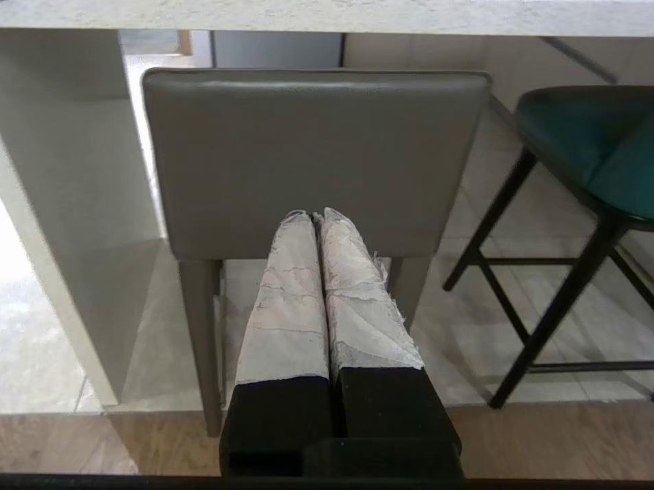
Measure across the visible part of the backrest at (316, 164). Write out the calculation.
Actual size ≈ 37.2 cm
Edges: (156, 164), (463, 164)
Size in the image = 463 - 156 = 307 px
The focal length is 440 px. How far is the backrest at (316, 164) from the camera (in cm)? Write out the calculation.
Depth = focal length × actual size / size in the image = 440 × 37.2 / 307 = 53.3 cm
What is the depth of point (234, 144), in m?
0.512
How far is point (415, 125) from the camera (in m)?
0.502
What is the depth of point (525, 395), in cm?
108.0
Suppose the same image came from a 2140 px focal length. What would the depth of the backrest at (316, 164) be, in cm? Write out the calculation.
Depth = focal length × actual size / size in the image = 2140 × 37.2 / 307 = 259.3 cm
